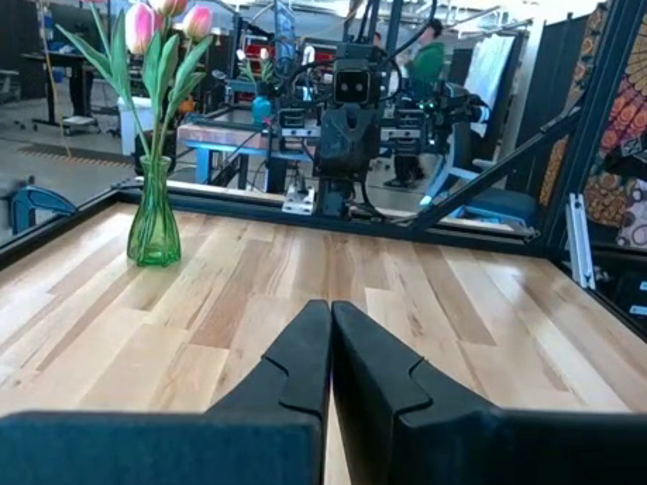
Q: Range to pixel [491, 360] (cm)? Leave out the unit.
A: 45.5
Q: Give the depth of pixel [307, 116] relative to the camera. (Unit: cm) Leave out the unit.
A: 59.9
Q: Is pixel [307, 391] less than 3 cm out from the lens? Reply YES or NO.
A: NO.
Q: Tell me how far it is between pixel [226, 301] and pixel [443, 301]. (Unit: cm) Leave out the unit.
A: 26.3
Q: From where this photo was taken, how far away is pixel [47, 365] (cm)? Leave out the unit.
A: 35.2
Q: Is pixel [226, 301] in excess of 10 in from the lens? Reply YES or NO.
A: YES.
